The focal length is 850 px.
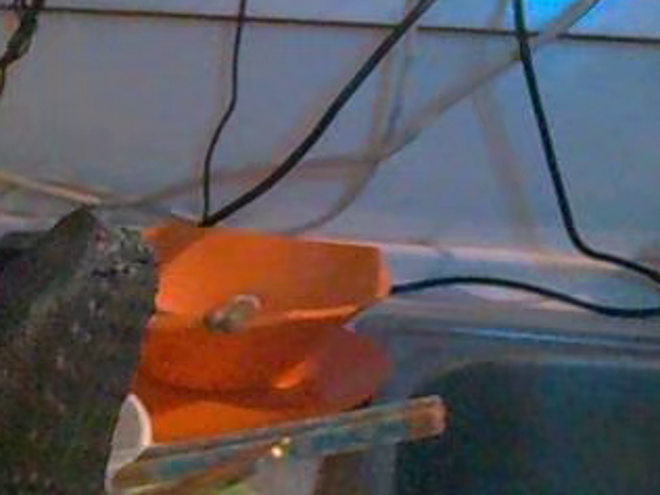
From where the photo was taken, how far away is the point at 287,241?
54.0 cm

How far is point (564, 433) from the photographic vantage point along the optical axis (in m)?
0.54

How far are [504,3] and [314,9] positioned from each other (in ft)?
0.43

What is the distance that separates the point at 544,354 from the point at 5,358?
1.651ft

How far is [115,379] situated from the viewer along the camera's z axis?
9.0 cm

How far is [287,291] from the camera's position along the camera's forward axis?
51.1cm

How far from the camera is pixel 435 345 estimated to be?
0.54 metres

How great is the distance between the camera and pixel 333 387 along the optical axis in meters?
0.45

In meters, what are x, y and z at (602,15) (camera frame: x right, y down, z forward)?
(0.184, -0.156, 0.554)

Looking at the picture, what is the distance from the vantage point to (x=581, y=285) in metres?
0.61

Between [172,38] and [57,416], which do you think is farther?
[172,38]

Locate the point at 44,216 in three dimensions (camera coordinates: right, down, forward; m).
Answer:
(-0.218, -0.024, 0.644)

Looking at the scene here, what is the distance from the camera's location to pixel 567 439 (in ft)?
1.78

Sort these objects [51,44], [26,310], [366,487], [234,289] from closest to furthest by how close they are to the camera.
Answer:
1. [26,310]
2. [366,487]
3. [234,289]
4. [51,44]

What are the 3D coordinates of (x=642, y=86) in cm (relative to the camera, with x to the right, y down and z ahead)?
(21.6, -11.1, 56.9)

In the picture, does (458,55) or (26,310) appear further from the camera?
(458,55)

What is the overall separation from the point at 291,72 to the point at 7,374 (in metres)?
0.54

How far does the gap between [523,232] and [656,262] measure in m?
0.10

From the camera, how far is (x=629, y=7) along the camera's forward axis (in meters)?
0.55

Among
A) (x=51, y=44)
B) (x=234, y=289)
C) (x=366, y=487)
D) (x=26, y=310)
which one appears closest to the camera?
(x=26, y=310)

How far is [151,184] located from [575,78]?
1.038 ft

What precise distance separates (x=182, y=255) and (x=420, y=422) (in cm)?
35.6
